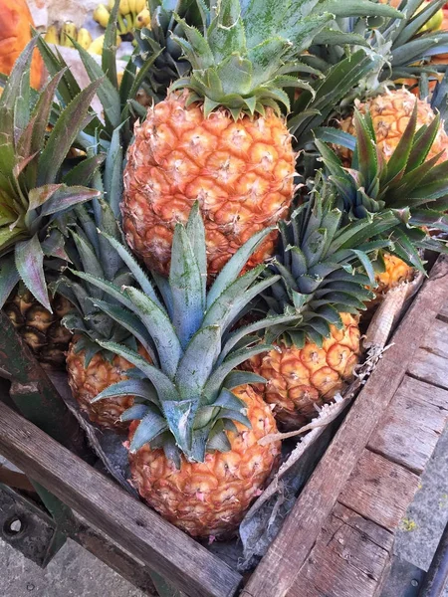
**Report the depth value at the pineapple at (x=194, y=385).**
54.9 cm

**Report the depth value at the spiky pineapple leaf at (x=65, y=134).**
55.3 cm

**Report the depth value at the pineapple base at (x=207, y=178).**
56.8 cm

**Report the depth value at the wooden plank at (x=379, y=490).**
58.1 cm

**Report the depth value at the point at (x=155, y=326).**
53.0 cm

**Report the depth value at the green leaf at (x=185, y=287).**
53.3 cm

